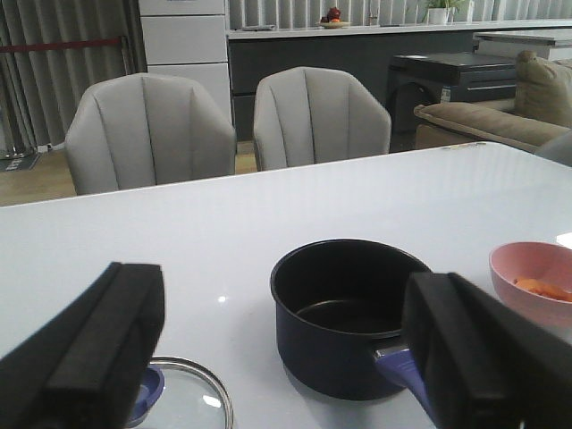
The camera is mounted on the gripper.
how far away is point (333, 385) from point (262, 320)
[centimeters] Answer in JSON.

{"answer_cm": 13.9}

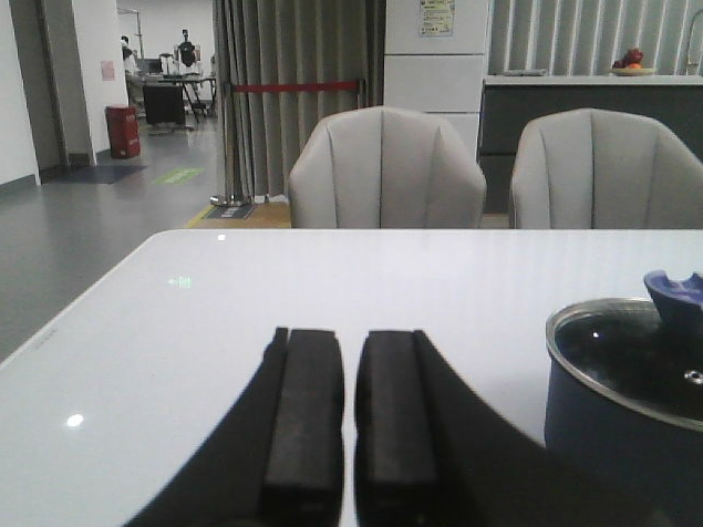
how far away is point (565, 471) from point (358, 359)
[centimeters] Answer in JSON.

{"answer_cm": 46.2}

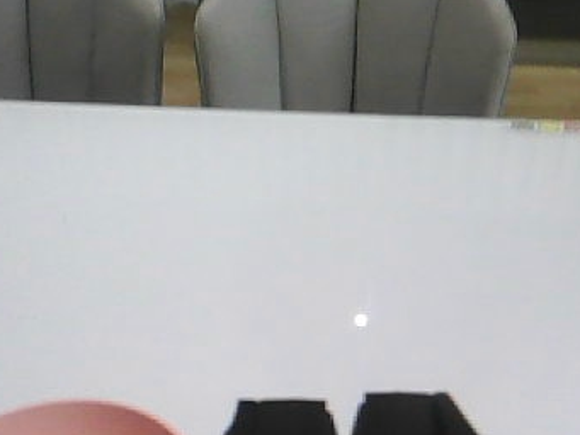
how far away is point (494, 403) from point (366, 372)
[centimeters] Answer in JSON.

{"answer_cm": 8.2}

